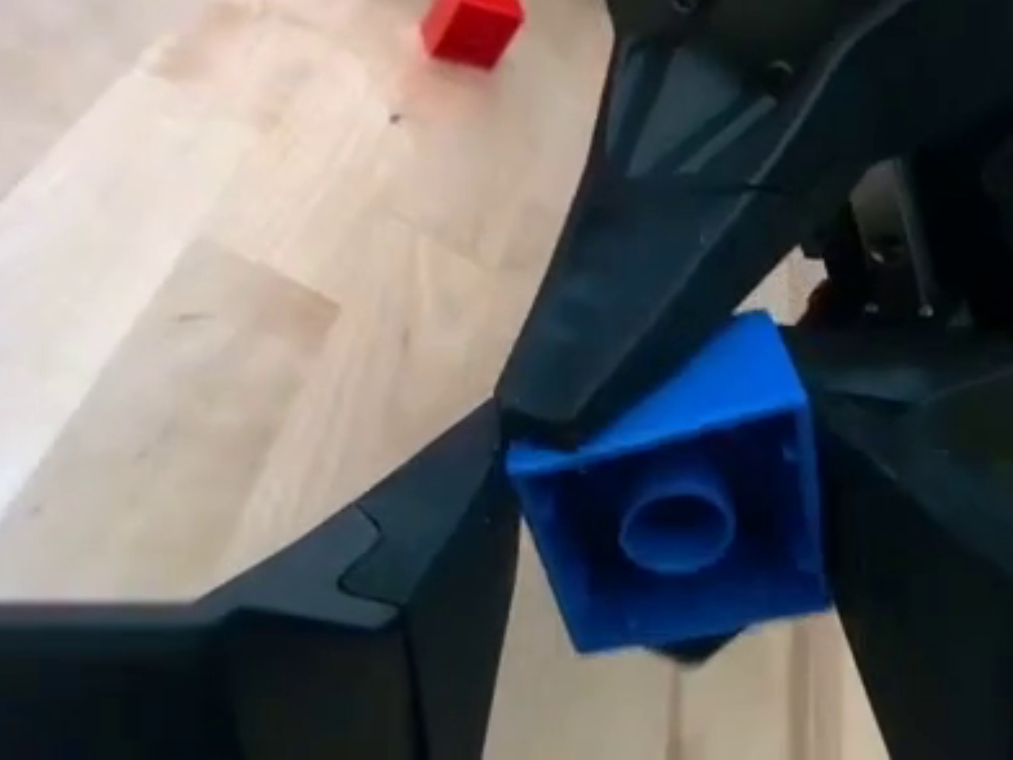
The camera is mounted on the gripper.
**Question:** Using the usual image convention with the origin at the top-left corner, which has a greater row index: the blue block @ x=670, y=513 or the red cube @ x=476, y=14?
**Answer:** The blue block

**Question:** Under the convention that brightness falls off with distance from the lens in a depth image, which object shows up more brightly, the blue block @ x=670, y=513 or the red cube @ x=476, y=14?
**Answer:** The blue block

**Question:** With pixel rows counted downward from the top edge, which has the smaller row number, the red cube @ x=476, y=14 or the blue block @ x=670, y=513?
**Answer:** The red cube

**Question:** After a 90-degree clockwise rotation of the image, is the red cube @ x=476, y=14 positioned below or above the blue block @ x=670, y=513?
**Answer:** Above

